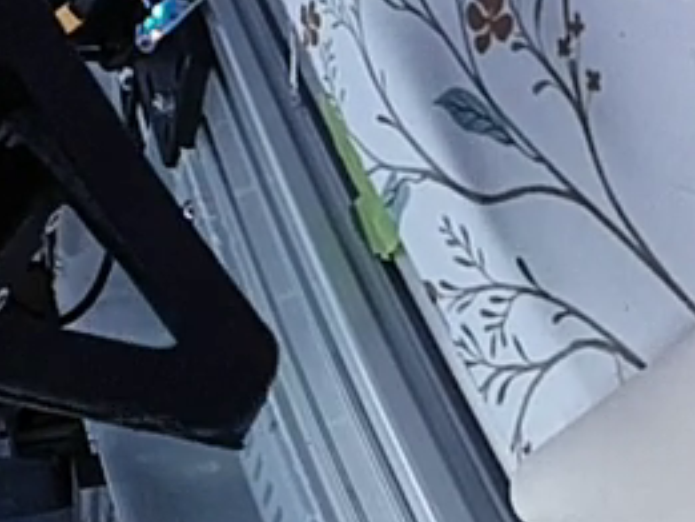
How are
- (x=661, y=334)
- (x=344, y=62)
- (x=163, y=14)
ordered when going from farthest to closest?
(x=163, y=14) > (x=344, y=62) > (x=661, y=334)

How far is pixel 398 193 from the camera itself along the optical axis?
8.90 inches

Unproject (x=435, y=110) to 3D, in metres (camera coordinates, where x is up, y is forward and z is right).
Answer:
(0.035, 0.207, 0.020)

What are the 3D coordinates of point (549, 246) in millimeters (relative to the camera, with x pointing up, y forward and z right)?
(3, 174, 39)

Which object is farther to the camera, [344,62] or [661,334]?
[344,62]

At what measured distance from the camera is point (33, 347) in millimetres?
124

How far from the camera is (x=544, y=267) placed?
17.6cm

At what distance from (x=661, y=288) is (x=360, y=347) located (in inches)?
4.92

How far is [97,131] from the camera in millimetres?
129

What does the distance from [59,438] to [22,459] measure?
9.77 inches

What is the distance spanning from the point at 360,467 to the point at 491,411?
0.257ft

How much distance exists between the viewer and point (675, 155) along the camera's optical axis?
14.1 cm

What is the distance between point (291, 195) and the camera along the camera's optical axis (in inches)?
11.52

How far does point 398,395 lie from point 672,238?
122 mm

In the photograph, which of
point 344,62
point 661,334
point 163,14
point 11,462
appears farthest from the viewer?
point 11,462

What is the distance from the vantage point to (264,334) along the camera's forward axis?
0.439 feet

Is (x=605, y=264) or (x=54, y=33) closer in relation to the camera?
(x=54, y=33)

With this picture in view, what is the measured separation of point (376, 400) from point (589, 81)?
123 millimetres

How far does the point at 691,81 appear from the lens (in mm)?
135

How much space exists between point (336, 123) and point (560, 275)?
12.0cm

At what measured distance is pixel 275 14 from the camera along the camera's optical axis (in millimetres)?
300

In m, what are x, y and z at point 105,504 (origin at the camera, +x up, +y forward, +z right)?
(-0.211, 0.761, -0.215)
